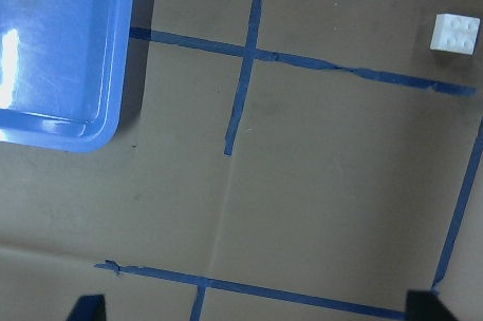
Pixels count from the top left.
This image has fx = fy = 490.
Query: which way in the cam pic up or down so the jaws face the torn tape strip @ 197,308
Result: down
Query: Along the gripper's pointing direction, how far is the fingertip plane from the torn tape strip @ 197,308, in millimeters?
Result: 340 mm
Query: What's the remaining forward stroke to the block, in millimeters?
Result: 294 mm
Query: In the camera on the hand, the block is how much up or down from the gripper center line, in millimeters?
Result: 109 mm up
